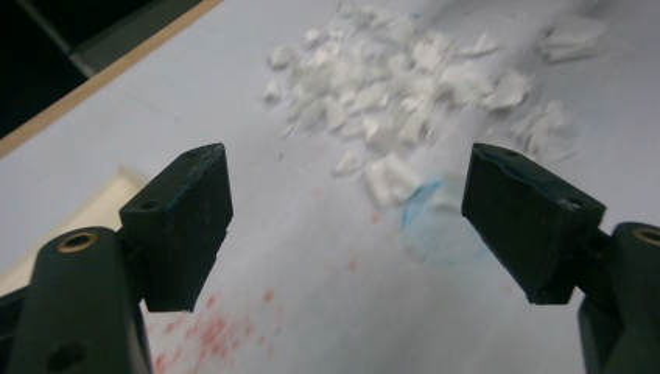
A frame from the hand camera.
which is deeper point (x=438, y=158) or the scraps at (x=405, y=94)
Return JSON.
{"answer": "scraps at (x=405, y=94)"}
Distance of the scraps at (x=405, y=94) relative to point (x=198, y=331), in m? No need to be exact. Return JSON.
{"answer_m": 0.19}
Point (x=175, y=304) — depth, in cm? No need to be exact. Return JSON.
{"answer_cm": 8}
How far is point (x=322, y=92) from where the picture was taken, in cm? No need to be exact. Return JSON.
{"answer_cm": 26}
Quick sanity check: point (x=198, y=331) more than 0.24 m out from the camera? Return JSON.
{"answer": false}
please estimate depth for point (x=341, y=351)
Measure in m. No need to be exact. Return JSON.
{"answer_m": 0.15}
